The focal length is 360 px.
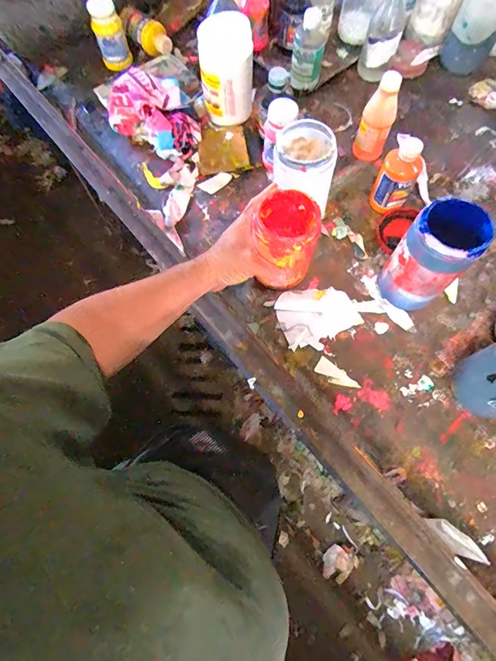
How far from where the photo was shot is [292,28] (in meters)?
0.77

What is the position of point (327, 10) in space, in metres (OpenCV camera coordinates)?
(0.170, -0.682, 0.772)

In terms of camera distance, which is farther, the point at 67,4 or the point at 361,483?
the point at 67,4

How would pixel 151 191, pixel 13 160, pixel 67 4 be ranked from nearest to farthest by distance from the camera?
1. pixel 151 191
2. pixel 67 4
3. pixel 13 160

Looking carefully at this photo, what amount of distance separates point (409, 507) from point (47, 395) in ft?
1.55

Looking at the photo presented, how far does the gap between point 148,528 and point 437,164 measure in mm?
787

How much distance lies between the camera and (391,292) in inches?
22.54

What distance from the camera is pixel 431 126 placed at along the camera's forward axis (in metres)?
0.75

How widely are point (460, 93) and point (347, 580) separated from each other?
151.3 centimetres

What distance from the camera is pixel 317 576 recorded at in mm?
1298

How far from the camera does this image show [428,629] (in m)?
1.23

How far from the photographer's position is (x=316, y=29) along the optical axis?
0.70m

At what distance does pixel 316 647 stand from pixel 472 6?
1.85 meters

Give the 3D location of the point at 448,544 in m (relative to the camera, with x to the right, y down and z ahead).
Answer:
(0.263, 0.280, 0.474)

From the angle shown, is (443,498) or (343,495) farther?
(343,495)

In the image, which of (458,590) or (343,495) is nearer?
(458,590)

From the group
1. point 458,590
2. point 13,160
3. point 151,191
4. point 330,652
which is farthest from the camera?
point 13,160

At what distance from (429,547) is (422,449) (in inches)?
4.86

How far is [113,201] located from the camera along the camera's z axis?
0.68m

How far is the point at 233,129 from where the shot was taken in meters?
0.74

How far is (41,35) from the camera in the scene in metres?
0.80

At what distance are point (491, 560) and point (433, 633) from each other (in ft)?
3.55

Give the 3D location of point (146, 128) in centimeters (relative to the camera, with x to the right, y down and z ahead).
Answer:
(-19.7, -39.5, 70.6)
